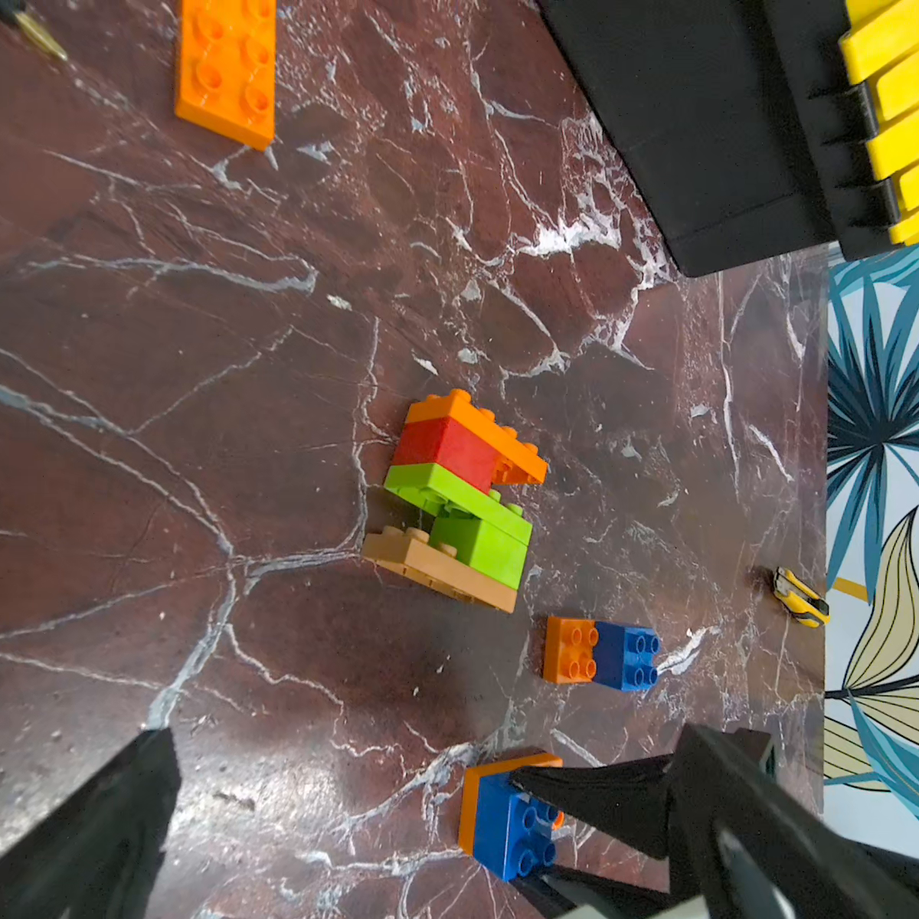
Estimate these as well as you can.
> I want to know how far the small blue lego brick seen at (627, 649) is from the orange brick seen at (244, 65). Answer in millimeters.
About 307 millimeters.
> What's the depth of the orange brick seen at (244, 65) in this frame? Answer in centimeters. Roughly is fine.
About 18 centimeters.
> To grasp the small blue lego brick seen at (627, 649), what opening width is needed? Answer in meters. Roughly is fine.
About 0.03 meters.
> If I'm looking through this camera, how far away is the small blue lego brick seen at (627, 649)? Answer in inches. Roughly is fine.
About 11 inches.
